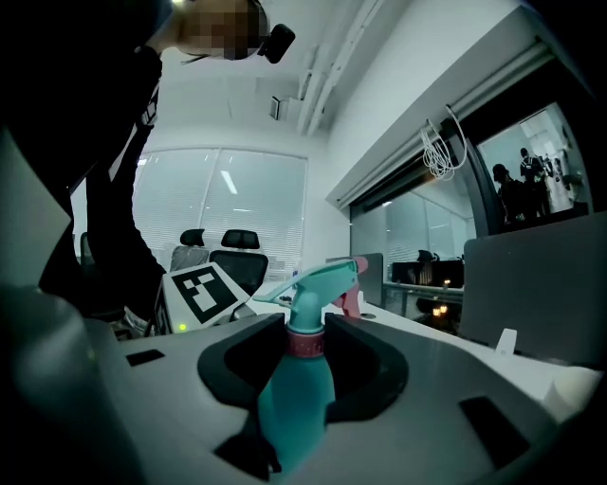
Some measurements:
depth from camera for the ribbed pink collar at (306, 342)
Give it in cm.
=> 9.1cm
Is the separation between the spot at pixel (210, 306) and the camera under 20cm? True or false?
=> true
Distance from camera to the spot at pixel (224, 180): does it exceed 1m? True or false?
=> true
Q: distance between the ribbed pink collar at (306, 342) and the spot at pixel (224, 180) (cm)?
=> 191.0cm
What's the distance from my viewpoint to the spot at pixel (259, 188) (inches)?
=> 63.0in
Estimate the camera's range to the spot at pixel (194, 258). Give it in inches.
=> 44.6in
